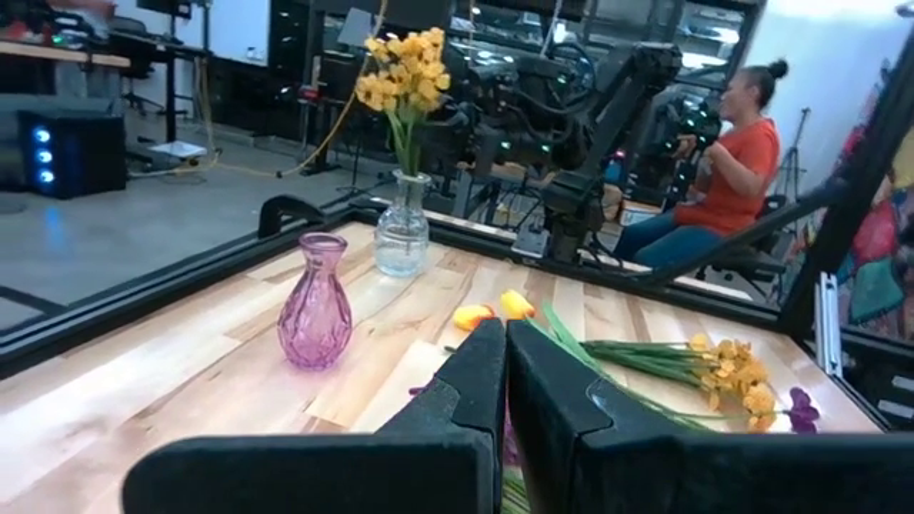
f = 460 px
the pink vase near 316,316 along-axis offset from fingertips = 23.7 cm
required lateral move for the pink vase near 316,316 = Left
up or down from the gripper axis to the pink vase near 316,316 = Down
